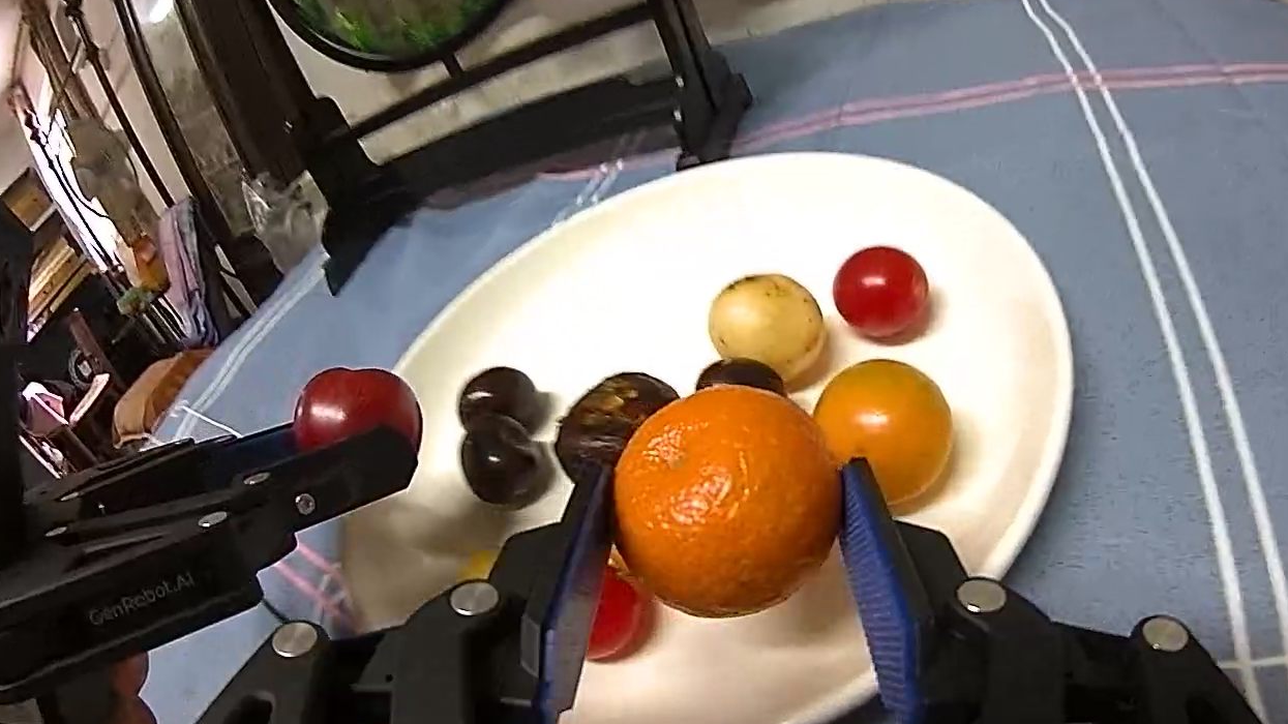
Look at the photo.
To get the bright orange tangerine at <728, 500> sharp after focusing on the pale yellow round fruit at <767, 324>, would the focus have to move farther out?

no

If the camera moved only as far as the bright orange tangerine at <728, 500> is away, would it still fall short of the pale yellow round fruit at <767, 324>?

yes

